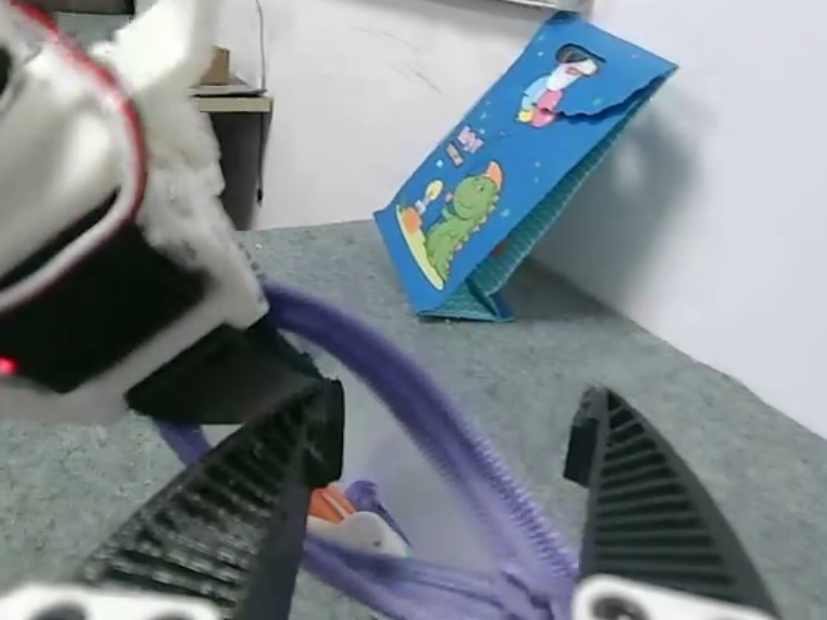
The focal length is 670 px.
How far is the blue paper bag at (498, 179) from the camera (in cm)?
55.6
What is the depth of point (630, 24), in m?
0.582
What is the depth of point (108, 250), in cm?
10.8
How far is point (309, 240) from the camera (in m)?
0.676
